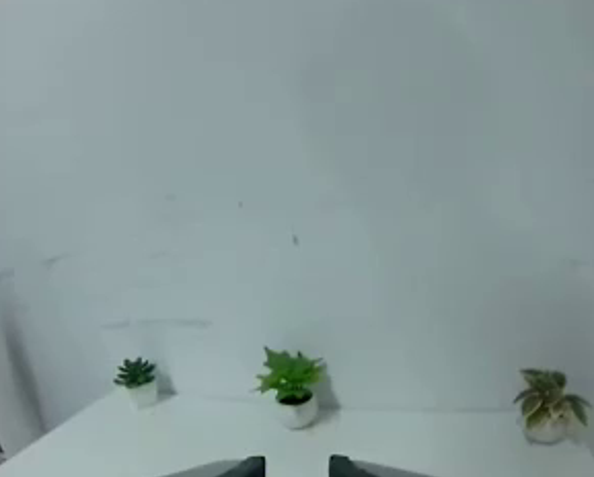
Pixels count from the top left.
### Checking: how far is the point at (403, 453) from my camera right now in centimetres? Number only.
29.2

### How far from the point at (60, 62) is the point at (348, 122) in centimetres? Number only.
61.6

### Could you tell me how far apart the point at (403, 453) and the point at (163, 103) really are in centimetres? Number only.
59.2

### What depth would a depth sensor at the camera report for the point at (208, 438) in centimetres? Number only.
35.9

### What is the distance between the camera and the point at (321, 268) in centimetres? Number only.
40.5

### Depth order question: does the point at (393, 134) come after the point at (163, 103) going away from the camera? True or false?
False.

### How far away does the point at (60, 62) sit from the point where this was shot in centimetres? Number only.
54.2

